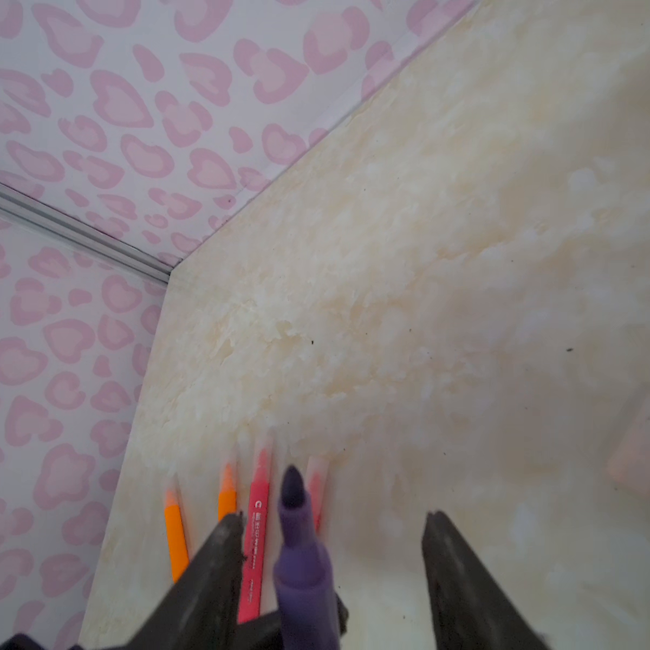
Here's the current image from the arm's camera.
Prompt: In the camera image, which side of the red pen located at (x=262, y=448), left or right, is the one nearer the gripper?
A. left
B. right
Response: B.

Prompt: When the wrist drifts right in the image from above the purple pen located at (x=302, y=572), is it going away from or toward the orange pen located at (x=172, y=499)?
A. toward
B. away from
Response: B.

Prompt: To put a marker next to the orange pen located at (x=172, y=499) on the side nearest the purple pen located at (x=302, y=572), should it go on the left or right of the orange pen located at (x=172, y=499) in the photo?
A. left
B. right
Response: B.

